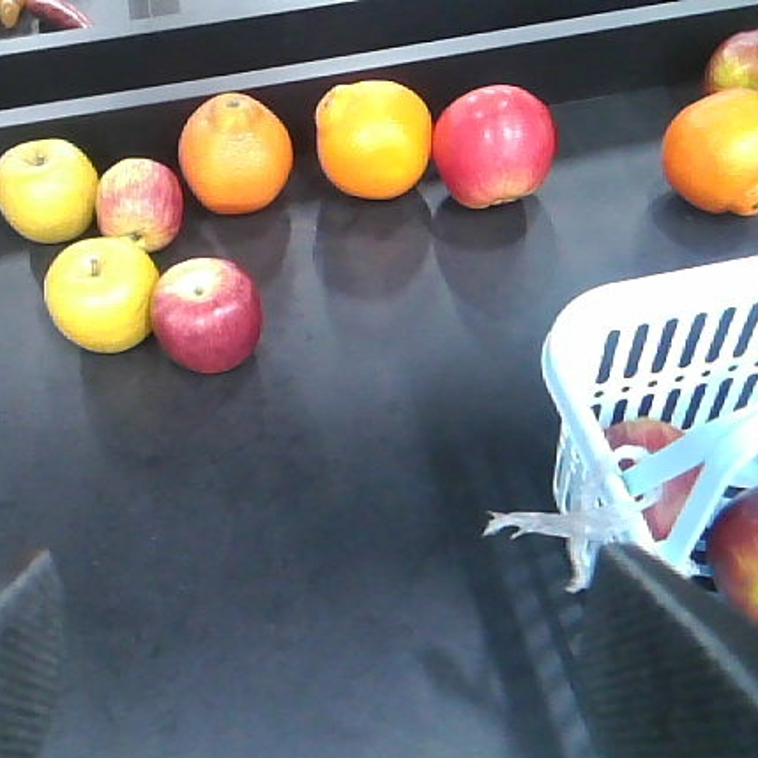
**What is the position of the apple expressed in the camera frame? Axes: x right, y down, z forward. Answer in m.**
(0.129, -0.188, 0.653)

